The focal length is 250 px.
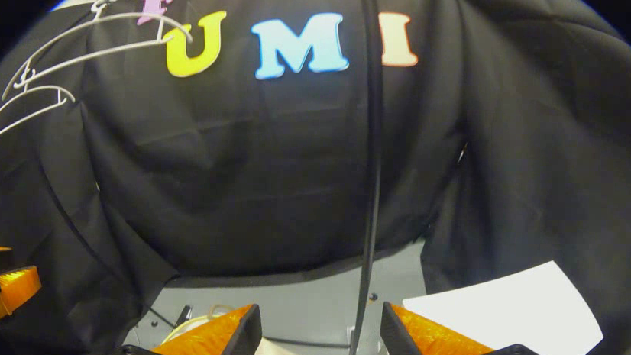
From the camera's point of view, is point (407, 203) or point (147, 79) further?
point (407, 203)

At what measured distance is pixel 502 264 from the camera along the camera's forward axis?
64.2cm

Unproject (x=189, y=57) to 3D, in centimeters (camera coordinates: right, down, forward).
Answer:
(-49.8, -56.5, 78.0)

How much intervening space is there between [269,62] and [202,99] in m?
0.298

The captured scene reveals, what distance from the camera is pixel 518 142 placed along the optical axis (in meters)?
0.591

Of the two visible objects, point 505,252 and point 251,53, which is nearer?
point 505,252

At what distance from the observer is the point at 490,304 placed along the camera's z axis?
39.7 centimetres

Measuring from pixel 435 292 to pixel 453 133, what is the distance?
886mm

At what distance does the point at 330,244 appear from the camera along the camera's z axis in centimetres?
119.3

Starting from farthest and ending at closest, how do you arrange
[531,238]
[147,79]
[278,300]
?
[278,300], [147,79], [531,238]

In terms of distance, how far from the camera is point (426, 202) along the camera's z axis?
114.8 cm

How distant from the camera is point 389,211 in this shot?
1.171 metres

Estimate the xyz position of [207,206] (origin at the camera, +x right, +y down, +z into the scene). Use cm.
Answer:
(-48.4, 13.5, 101.4)

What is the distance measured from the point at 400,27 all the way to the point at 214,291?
1.726m

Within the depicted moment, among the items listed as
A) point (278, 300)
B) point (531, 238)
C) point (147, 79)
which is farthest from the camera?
point (278, 300)

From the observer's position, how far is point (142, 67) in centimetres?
77.5

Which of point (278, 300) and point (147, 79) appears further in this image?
point (278, 300)

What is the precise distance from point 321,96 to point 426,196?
0.734 meters

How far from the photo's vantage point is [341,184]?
3.471ft

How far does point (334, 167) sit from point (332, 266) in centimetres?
64.8

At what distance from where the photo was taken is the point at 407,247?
1344 mm

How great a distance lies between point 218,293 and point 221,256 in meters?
0.263

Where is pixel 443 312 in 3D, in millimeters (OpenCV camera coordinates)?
(282, 325, 403)
